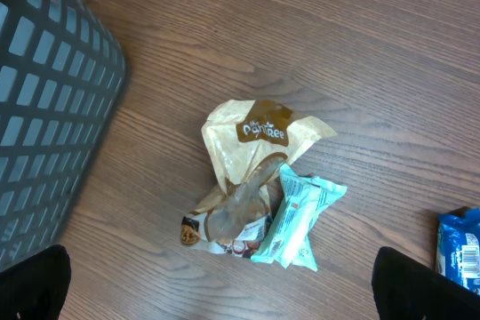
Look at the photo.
[INFO] the tan packet at (259, 136) left/right of gripper: right
[INFO] L/R of the blue bar wrapper at (462, 260) w.r.t. gripper: right
[INFO] the teal packet at (310, 192) left-right offset: right: 10.7 cm
[INFO] depth reading for the teal packet at (310, 192): 33.4 cm
